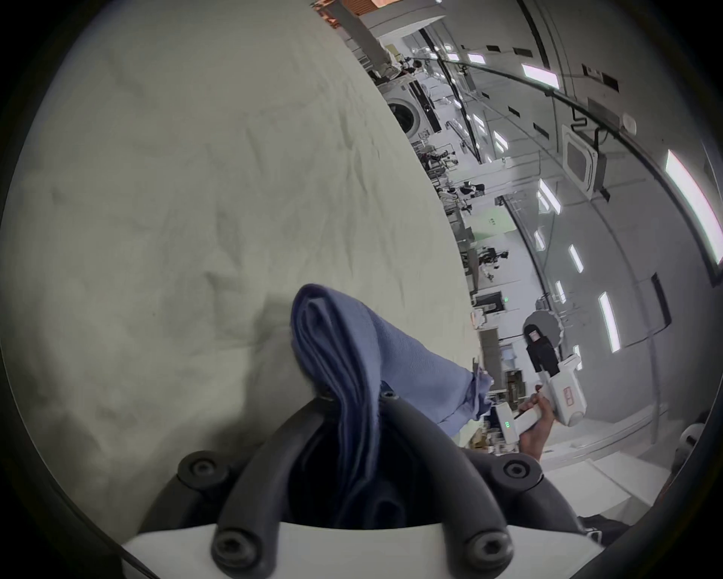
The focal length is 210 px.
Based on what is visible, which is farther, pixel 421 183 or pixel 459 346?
pixel 421 183

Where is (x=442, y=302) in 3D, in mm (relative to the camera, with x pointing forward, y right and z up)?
(449, 177, -27)

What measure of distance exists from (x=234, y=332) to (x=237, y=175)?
0.249ft

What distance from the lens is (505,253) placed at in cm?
415.2

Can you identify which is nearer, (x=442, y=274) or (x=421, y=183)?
(x=442, y=274)

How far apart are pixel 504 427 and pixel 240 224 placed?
0.488m

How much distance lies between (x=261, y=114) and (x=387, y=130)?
1.572ft

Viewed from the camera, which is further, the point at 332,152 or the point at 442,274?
the point at 442,274

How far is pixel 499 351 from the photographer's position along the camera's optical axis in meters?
3.253

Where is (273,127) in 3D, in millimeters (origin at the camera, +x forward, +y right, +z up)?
(110, -60, 111)

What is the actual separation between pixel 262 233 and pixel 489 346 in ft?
13.864

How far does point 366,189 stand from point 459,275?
0.899 metres

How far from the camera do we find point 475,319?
3.891ft

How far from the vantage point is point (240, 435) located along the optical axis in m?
0.067

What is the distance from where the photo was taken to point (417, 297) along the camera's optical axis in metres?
0.296

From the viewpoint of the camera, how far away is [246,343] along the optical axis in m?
0.079

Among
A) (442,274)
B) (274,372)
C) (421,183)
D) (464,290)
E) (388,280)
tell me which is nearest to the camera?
(274,372)

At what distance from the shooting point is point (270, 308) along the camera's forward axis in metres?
0.095

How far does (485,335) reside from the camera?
354.1 cm

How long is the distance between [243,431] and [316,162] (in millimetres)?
181

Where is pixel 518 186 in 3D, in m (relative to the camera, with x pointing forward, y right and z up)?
(5.733, 5.633, 3.739)

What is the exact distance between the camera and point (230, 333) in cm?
7.3

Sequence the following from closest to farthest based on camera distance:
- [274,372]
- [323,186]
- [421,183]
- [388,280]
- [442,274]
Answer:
1. [274,372]
2. [323,186]
3. [388,280]
4. [442,274]
5. [421,183]
